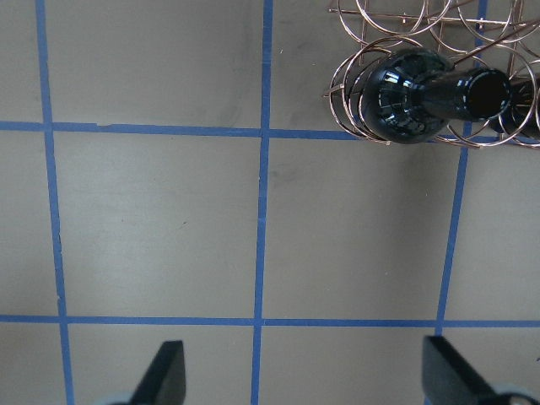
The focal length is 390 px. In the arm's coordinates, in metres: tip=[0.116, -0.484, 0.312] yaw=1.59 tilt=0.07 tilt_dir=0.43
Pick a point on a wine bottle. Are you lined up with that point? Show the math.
Wine bottle: at (413, 90)
Spot straight below the gripper: (274, 209)
Error right in the picture ~ 0.090 m
Error up in the picture ~ 0.115 m
Picture right, in the arm's axes = (cos(yaw), sin(yaw)) = (cos(1.59), sin(1.59)) = (-0.019, 1.000)
Picture up, in the arm's axes = (-sin(yaw), cos(yaw)) = (-1.000, -0.019)
Move = error right * picture right + error up * picture up = 0.090 * (-0.019, 1.000) + 0.115 * (-1.000, -0.019) = (-0.117, 0.088) m
Target = tip + move = (0.116, -0.484) + (-0.117, 0.088) = (-0.001, -0.396) m
Length of the move = sqrt((-0.117)**2 + 0.088**2) = 0.146 m
Lined up (within 0.02 m)? 0.146 >= 0.02, so no
